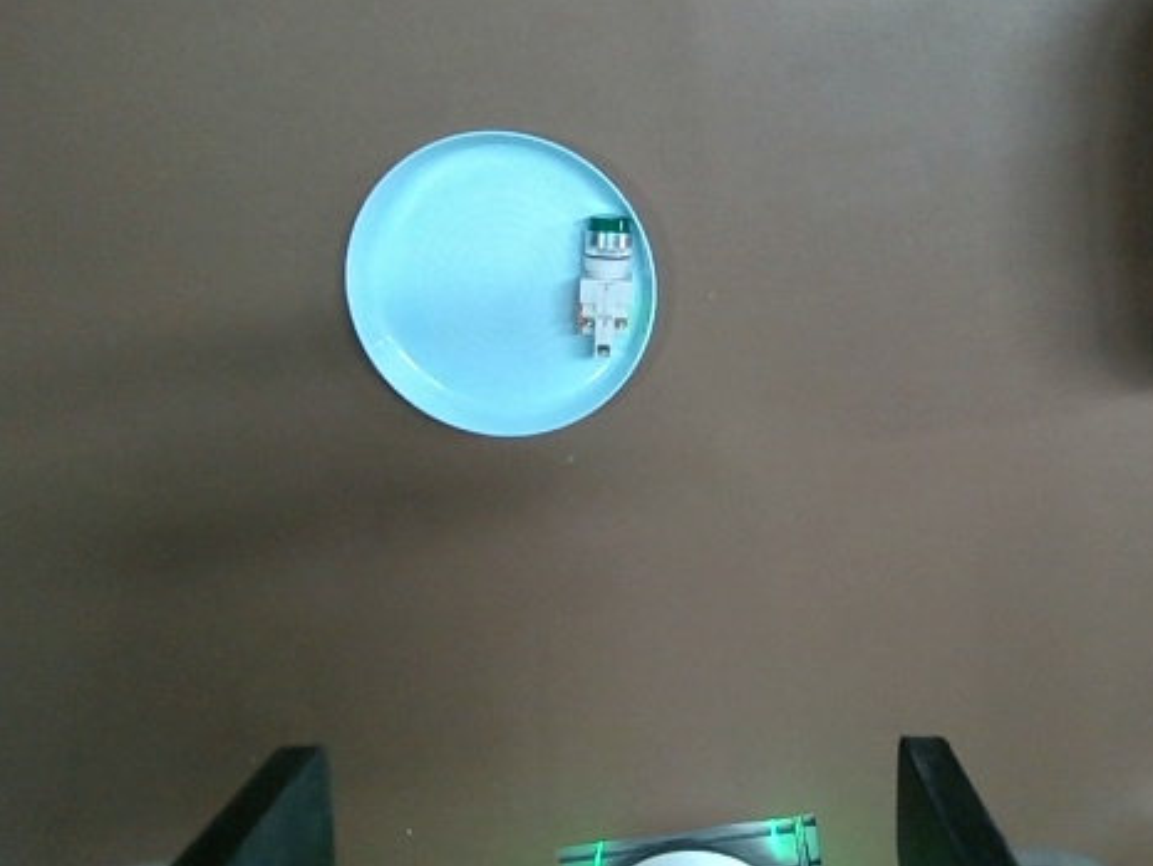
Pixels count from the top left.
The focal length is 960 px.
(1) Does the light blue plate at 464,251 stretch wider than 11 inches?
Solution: No
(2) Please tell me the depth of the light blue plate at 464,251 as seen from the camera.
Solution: 22.9 inches
